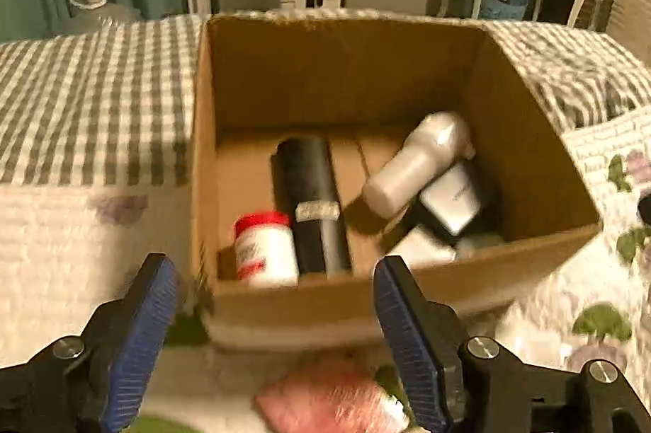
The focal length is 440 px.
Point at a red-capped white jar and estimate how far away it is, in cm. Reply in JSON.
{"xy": [265, 250], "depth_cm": 25.2}
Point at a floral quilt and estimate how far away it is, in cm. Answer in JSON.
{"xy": [20, 306], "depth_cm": 23.8}
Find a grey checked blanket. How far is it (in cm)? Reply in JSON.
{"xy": [6, 108], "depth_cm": 37.4}
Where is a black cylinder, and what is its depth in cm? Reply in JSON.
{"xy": [312, 207], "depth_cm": 29.4}
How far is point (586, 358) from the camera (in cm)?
21.5
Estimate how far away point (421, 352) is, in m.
0.076
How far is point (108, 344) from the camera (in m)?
0.076
